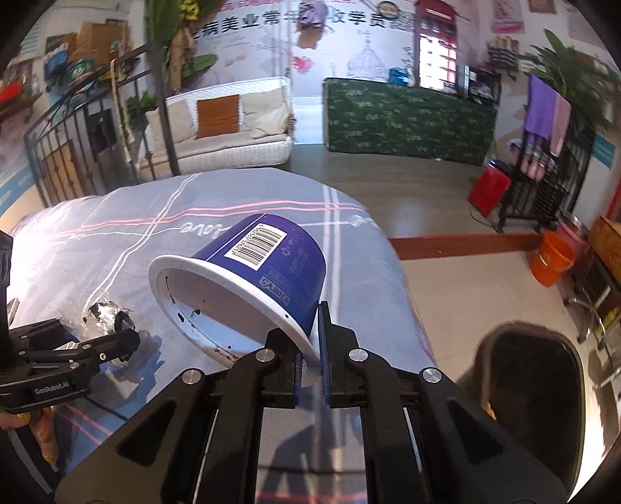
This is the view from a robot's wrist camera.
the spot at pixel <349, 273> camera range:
26 centimetres
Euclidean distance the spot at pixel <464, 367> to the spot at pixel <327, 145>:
214 centimetres
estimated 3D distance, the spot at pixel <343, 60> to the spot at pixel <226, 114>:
142 centimetres
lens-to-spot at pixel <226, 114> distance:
157 centimetres
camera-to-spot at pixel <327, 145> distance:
219 centimetres
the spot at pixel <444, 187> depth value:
161 centimetres
